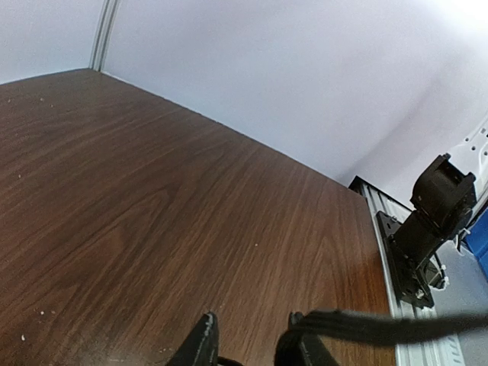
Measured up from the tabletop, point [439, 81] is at 28 cm.
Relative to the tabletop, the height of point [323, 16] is 27 cm.
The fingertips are 8 cm off the tabletop.
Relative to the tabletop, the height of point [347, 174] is 0 cm.
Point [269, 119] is 3 cm above the tabletop.
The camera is 17 cm above the tabletop.
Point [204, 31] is 15 cm above the tabletop.
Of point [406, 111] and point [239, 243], point [239, 243] is lower.
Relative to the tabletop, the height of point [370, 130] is 11 cm.
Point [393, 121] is 15 cm above the tabletop.
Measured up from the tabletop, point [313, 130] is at 5 cm.
